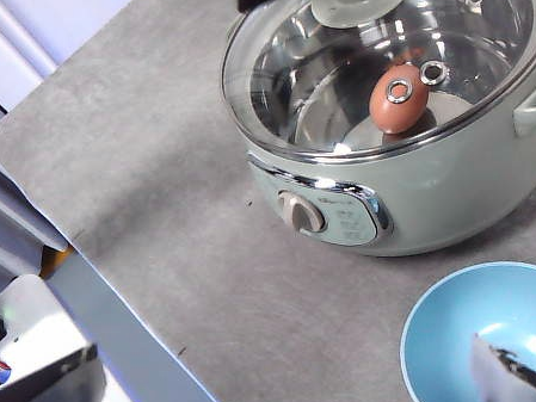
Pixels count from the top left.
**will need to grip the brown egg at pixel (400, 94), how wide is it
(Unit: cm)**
approximately 4.6 cm

